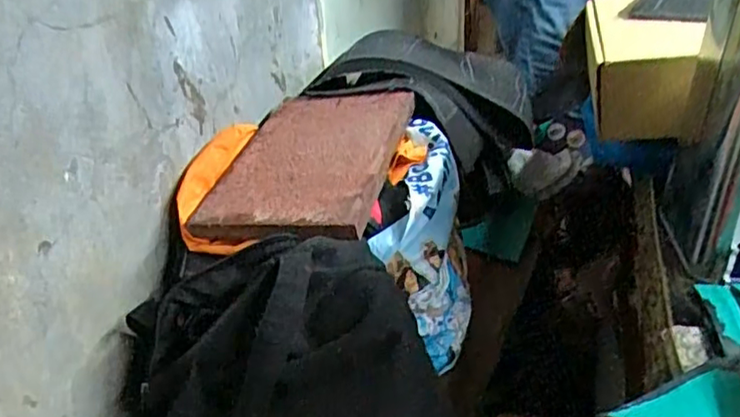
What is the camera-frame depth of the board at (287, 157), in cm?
69.0
